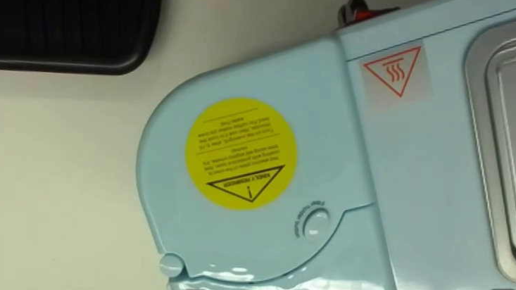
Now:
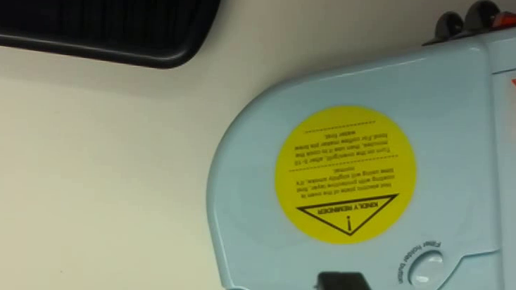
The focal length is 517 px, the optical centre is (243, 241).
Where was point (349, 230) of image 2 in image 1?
[250, 198]
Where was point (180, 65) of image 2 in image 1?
[133, 70]
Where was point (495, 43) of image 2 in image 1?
[345, 37]
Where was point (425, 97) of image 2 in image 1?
[294, 85]
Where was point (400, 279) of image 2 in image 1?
[297, 234]
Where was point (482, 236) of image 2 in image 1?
[358, 193]
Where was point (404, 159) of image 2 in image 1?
[285, 136]
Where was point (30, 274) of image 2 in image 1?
[28, 265]
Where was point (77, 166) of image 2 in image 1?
[58, 166]
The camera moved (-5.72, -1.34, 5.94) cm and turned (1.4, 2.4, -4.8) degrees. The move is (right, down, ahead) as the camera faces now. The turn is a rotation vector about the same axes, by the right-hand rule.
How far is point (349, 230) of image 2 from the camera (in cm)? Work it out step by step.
Same point in image 1: (250, 198)
Lens distortion: small
With the camera's turn undone = (250, 198) rotated by (-1.4, -2.4, 4.8) degrees = (231, 211)
Disparity in x = 231 - 349 = -118 px
Pixels from centre = 231 - 243 = -12 px
Depth = (focal length * move right - pixels from centre * move ahead) / disparity = (517 * (-5.72) - (-12) * 5.94) / (-118) = (-2957.24 - (-71.28)) / (-118) = -2885.96 / (-118) = 24.5 cm
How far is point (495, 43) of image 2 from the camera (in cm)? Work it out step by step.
Same point in image 1: (345, 37)
Lens distortion: small
With the camera's turn undone = (345, 37) rotated by (-1.4, -2.4, 4.8) degrees = (338, 61)
Disparity in x = 338 - 495 = -157 px
Pixels from centre = 338 - 243 = 95 px
Depth = (focal length * move right - pixels from centre * move ahead) / disparity = (517 * (-5.72) - 95 * 5.94) / (-157) = (-2957.24 - 564.3) / (-157) = -3521.54 / (-157) = 22.4 cm
